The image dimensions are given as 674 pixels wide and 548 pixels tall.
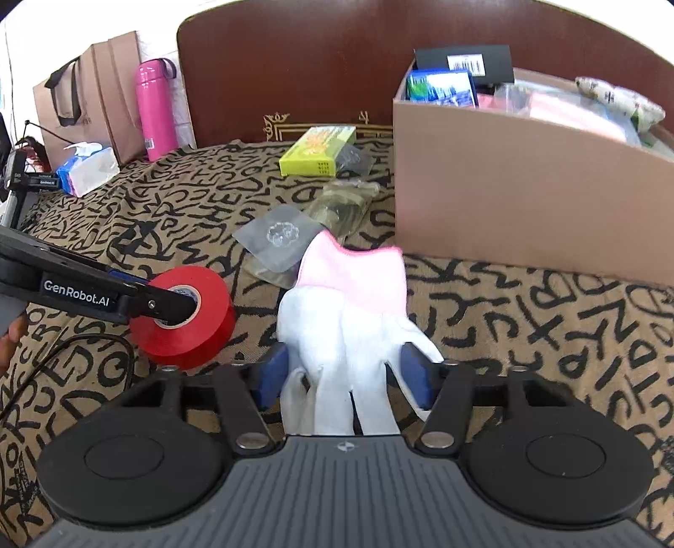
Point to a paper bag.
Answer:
(88, 97)

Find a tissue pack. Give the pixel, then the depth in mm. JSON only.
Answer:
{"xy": [86, 168], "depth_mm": 388}

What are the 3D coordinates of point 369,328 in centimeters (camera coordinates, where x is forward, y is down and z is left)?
(15.2, 2.7, -1.1)

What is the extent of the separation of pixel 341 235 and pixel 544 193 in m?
0.156

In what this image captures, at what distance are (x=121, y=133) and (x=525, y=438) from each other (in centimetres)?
67.1

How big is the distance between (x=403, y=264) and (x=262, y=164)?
260 millimetres

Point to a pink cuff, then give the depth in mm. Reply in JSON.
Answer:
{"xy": [358, 276], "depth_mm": 198}

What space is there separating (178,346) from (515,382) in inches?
6.58

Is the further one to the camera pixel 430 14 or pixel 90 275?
pixel 430 14

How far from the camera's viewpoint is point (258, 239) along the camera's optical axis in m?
0.225

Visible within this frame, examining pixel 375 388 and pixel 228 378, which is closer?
pixel 228 378

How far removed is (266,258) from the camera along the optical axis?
0.217 metres

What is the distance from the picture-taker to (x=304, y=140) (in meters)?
0.379

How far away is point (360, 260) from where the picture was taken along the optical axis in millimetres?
210

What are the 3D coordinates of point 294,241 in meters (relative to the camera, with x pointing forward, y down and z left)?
(0.223, -0.023, 0.037)

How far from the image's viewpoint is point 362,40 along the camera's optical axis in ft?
1.142

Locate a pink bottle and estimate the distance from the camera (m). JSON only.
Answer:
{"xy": [153, 105], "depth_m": 0.429}

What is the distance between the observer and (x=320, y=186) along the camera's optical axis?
325mm

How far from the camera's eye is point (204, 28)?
0.363 m

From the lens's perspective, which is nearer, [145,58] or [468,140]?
[468,140]

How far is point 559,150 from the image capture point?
0.148 m

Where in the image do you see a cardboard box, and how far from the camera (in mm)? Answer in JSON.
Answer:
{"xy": [526, 185], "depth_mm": 173}

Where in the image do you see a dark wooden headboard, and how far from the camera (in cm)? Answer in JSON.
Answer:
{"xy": [316, 63], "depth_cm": 38.5}
